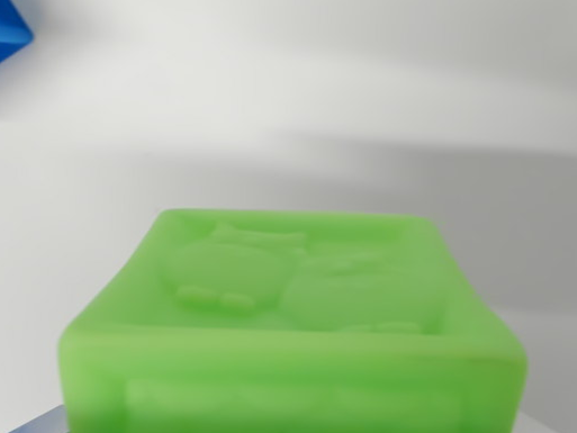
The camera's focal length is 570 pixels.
<question>Between point x=404, y=224 and point x=75, y=34, which is further from where the shot was taken?</question>
<answer>Point x=75, y=34.</answer>
<question>How far back from the lens is point x=498, y=141, in millimetres?</question>
<answer>Approximately 200 mm.</answer>
<question>Length of the straight line joining point x=498, y=141 and point x=118, y=39, in millimetres?</question>
<answer>That's roughly 135 mm.</answer>
<question>What's the depth of point x=537, y=314 in this frame, in millimetres?</question>
<answer>Roughly 218 mm from the viewpoint.</answer>
